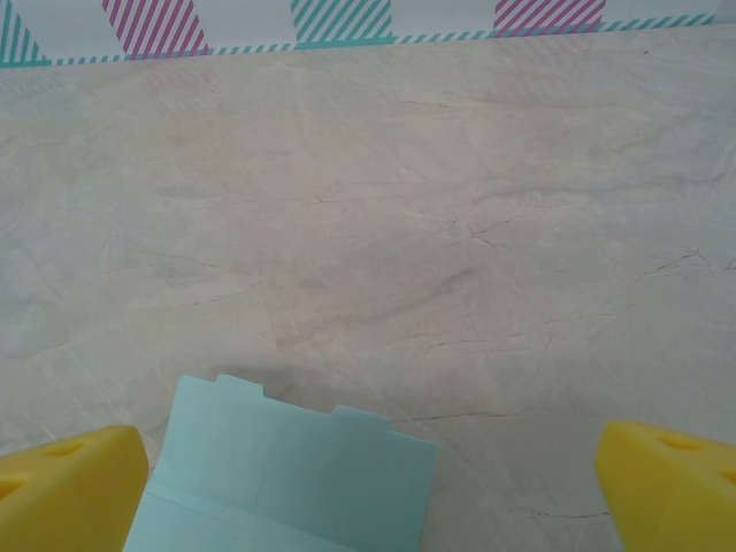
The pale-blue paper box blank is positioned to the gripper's left.
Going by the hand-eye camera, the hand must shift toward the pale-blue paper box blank down.
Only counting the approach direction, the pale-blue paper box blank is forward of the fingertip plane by 0.044m.
